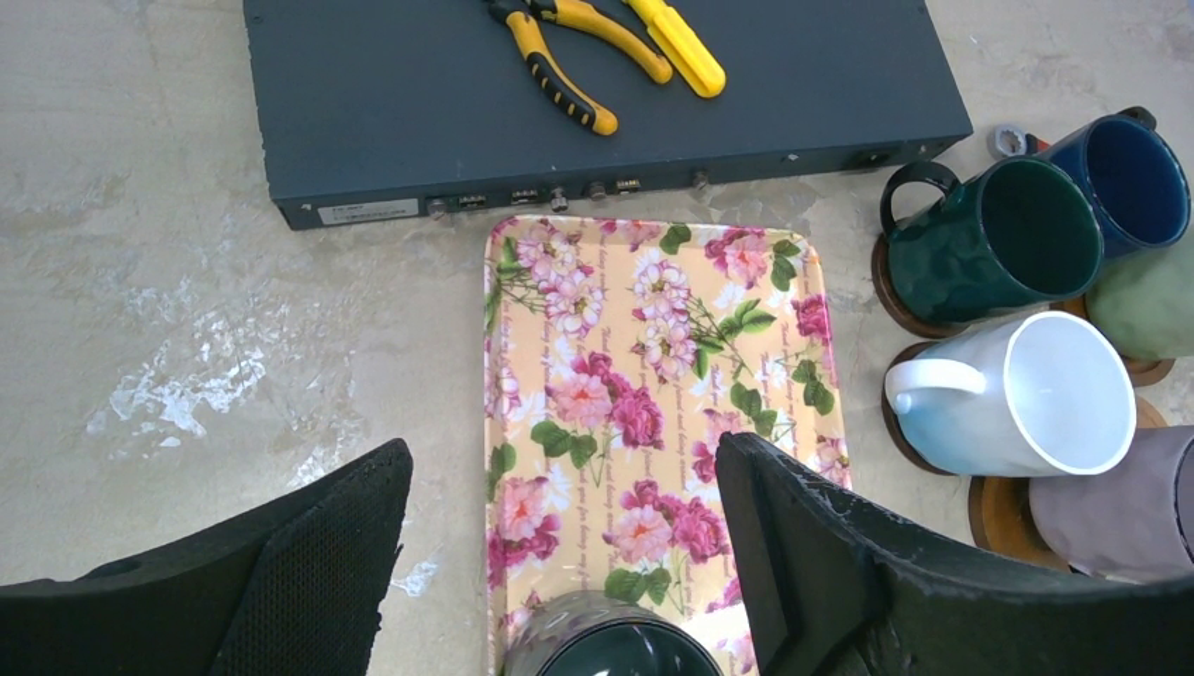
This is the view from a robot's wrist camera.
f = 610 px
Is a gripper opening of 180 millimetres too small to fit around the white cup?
No.

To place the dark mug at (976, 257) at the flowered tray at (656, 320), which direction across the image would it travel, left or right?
Left.

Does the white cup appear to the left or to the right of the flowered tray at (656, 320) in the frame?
Right.

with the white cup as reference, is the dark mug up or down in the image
Up.

